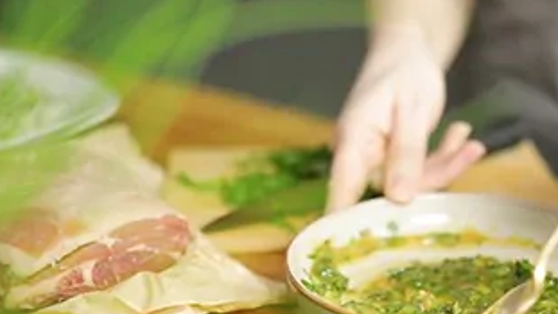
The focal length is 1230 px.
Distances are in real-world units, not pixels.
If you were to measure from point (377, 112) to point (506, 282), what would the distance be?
0.24 metres

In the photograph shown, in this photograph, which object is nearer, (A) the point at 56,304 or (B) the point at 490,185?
(A) the point at 56,304

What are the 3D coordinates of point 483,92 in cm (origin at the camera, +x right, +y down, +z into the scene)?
(25, -8, 147)

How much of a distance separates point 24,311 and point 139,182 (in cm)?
21

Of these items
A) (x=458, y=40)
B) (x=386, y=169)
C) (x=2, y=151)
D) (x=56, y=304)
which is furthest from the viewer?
(x=458, y=40)

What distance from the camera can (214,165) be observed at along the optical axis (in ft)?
3.99

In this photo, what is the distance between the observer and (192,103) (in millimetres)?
1458

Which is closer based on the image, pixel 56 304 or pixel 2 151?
pixel 2 151

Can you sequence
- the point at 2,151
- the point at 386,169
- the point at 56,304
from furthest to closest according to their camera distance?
the point at 386,169
the point at 56,304
the point at 2,151

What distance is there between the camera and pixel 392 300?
931 millimetres

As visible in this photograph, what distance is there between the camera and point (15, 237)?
0.95 meters

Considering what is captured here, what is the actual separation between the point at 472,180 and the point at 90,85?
450 mm

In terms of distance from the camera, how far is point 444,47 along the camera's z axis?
1372 millimetres

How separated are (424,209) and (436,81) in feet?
0.53

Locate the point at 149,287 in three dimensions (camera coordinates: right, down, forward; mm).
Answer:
(-97, 99, 935)

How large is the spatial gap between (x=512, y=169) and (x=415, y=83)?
0.45ft

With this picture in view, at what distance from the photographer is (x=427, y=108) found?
113cm

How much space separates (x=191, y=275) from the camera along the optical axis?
963mm

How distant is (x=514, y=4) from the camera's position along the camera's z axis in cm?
138

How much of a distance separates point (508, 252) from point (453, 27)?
44 cm

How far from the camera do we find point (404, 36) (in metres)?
1.25

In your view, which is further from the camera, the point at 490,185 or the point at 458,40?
the point at 458,40

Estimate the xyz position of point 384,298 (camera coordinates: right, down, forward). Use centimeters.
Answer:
(8, 11, 94)
